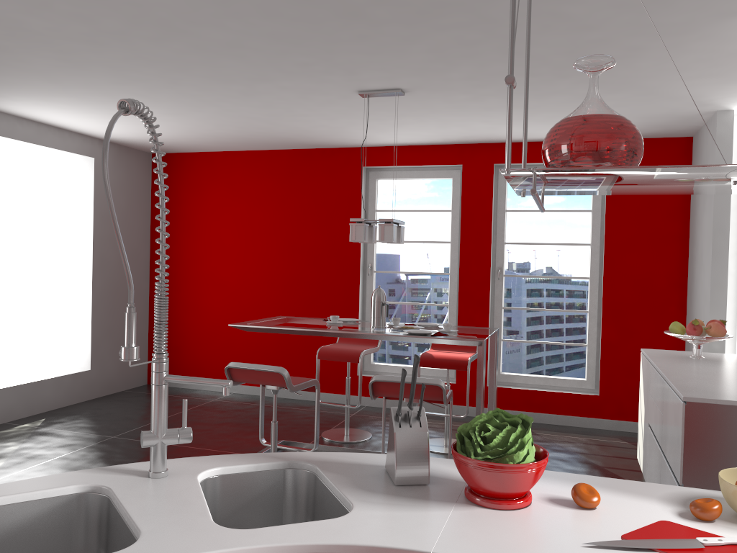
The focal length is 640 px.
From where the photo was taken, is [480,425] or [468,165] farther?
[468,165]

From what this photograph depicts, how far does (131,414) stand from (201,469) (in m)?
4.55

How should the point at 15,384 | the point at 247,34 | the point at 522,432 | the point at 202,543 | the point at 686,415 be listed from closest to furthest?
1. the point at 202,543
2. the point at 522,432
3. the point at 686,415
4. the point at 247,34
5. the point at 15,384

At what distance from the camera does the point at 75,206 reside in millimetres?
6385

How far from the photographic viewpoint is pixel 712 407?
2798mm

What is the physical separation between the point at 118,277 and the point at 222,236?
1157 millimetres

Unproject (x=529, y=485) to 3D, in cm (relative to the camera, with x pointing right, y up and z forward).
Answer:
(37, -48, 145)

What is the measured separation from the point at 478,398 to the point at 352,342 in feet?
5.98

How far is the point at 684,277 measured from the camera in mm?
5530

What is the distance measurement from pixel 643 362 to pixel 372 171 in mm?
3251

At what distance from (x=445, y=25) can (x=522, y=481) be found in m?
2.37

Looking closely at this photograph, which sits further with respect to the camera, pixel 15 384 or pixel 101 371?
pixel 101 371

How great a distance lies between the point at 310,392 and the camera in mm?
6588

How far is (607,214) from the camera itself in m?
5.72

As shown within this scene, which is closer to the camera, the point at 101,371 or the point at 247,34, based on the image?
the point at 247,34

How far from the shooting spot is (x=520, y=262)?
608 cm

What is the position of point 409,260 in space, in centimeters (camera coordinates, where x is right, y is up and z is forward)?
(42, 16, 640)

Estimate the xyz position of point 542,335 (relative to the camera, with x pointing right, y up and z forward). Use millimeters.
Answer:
(1639, -553, 6018)

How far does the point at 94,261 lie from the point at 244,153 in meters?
1.88

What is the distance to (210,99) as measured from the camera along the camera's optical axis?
4657 millimetres

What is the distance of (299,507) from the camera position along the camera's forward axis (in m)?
1.76

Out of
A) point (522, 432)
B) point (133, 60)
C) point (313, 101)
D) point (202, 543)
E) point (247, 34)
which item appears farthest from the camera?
point (313, 101)

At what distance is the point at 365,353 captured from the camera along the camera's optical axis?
5088 millimetres
